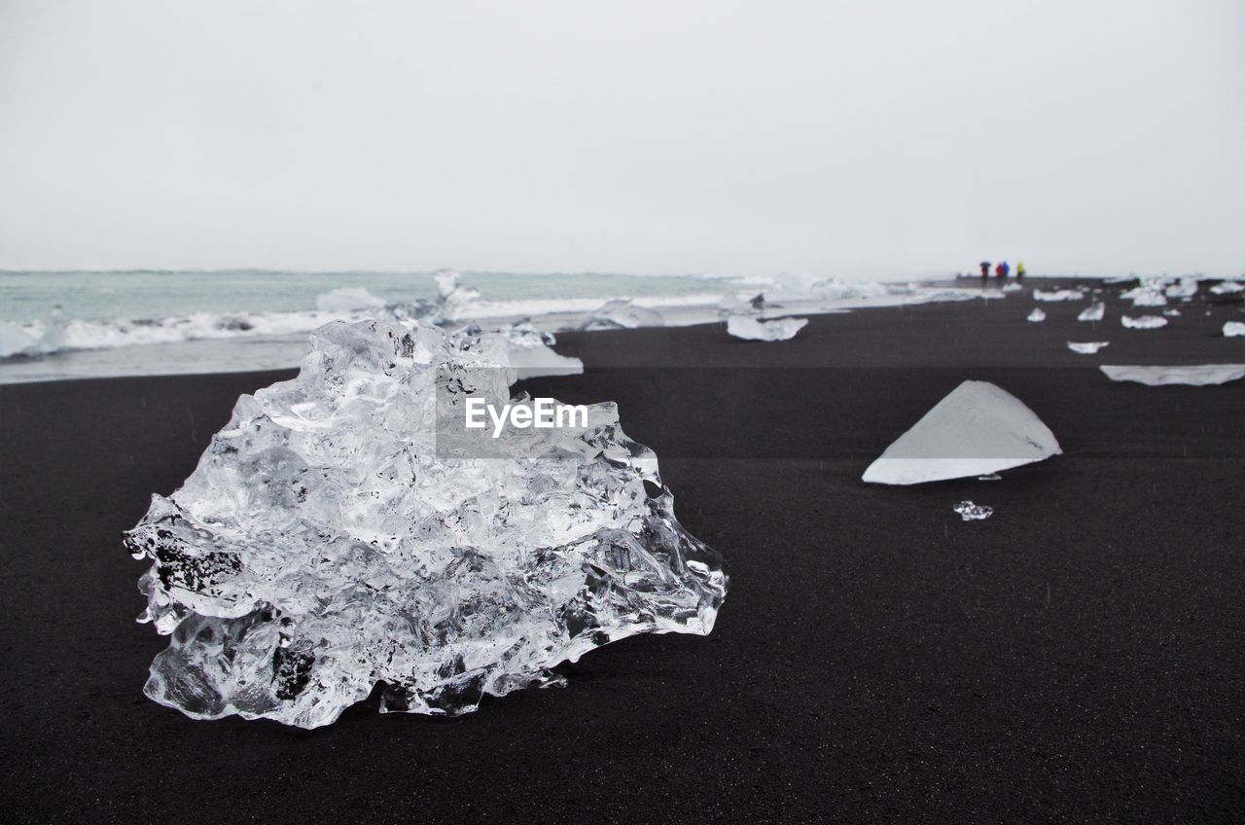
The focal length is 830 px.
Out of the small ice fragment at column 965, row 439 and the large ice chunk at column 405, row 541, the one further from the camera is the small ice fragment.
The real width of the large ice chunk at column 405, row 541 is roughly 0.70m.
